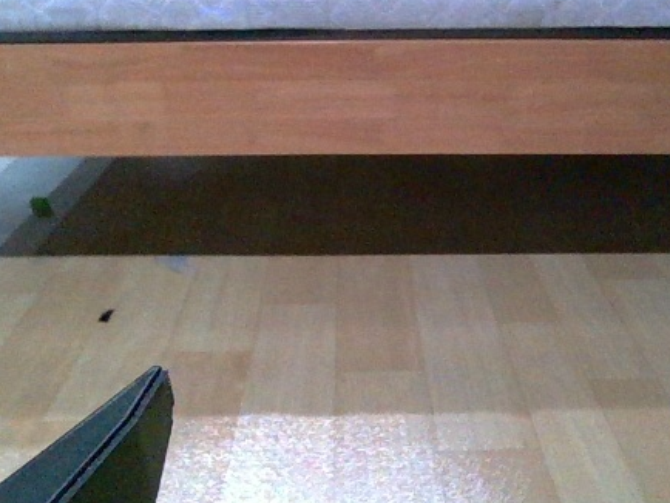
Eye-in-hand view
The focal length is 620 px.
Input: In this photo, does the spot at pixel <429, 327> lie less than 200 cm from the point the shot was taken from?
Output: Yes
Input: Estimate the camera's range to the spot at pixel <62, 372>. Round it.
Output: 0.94 m
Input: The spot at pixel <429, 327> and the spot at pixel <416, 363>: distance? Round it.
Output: 0.09 m
